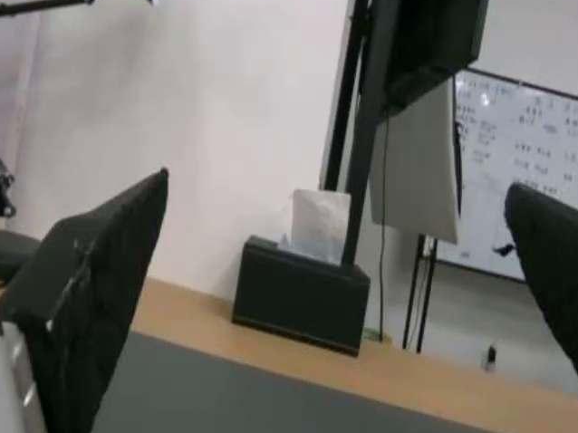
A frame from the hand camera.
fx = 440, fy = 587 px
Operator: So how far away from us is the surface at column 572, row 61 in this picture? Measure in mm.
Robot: 2801 millimeters or so.
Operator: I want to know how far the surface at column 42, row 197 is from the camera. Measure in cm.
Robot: About 80.1 centimeters from the camera.
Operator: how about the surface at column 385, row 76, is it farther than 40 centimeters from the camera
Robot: yes
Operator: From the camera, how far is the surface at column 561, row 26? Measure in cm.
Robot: Somewhere near 280.2 centimeters.
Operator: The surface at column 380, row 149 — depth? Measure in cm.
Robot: 199.9 centimeters or so.
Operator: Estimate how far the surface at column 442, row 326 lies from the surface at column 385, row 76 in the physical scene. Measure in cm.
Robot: Roughly 229.4 centimeters in a straight line.
